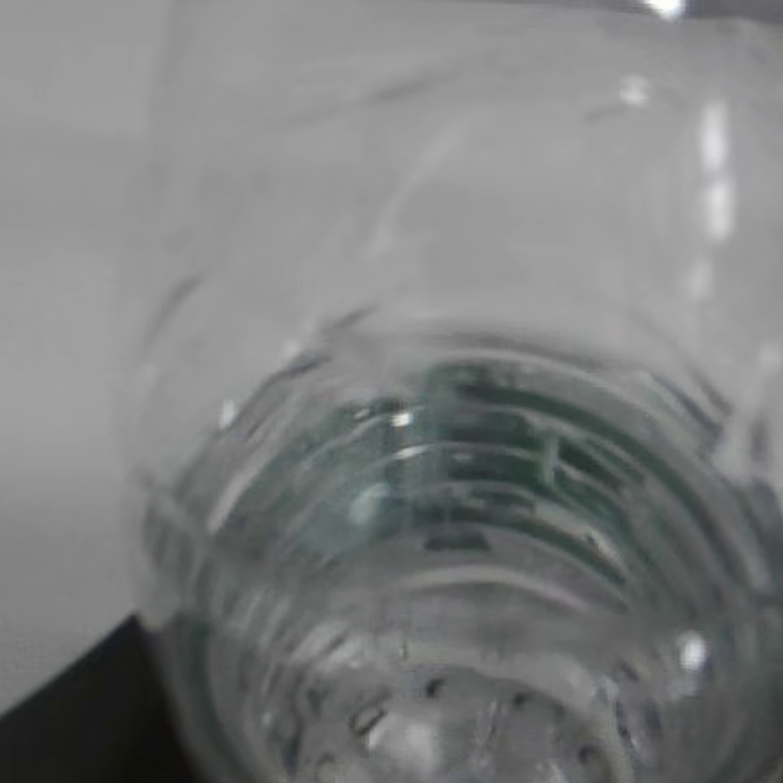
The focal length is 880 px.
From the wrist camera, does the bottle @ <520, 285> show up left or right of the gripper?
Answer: right
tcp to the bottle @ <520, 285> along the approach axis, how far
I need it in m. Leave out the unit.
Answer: 0.169
